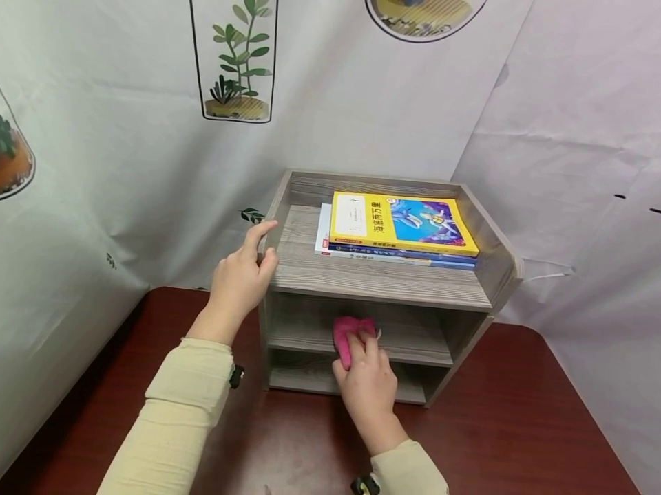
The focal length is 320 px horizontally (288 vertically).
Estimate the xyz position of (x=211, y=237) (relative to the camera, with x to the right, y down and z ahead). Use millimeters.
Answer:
(-262, -25, 679)

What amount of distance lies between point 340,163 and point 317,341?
0.35 metres

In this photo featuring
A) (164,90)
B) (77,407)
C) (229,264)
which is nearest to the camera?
(229,264)

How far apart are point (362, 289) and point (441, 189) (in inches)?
11.11

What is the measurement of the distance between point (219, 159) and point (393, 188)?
1.044ft

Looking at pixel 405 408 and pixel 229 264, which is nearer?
pixel 229 264

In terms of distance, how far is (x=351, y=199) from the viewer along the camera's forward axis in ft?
1.89

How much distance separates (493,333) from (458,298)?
1.486 ft

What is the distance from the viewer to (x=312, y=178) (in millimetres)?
586

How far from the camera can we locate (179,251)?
0.71 metres

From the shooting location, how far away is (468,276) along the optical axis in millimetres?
481

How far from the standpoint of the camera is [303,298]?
61.3cm

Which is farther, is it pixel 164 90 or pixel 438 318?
pixel 438 318

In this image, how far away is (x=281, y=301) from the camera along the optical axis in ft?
1.98

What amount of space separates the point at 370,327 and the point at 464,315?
145 millimetres

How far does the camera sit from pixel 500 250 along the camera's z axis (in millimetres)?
430

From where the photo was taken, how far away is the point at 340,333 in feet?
1.68

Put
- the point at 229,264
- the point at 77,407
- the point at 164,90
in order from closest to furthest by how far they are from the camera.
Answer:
the point at 229,264, the point at 164,90, the point at 77,407

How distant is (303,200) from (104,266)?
37.3 centimetres

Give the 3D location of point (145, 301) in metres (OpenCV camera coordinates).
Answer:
(-0.460, 0.151, 0.758)

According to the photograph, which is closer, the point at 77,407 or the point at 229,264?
the point at 229,264

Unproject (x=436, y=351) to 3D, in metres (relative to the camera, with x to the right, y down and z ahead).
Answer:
(0.175, 0.192, 0.540)

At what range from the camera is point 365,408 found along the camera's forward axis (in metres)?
0.41
